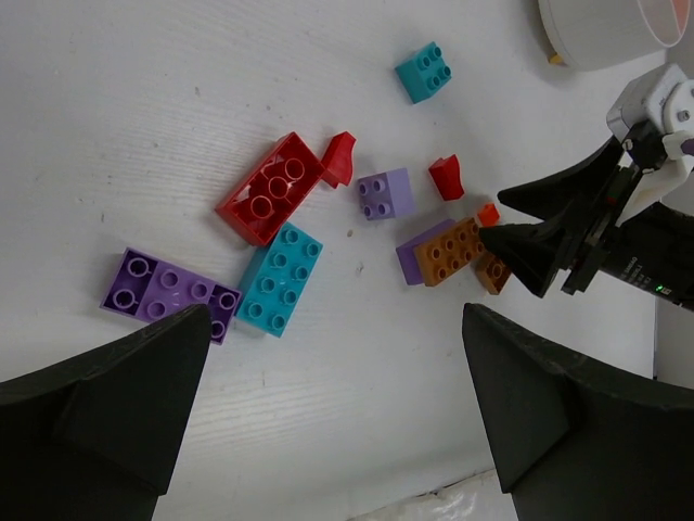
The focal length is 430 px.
direct distance the lilac brick near (385,194)–the purple plate near (169,292) = 15.0 cm
d(the surface at (413,91), the small teal brick near (423,72)) = 1.7 cm
more distant: the red brick near (272,188) or the surface at (68,482) = the red brick near (272,188)
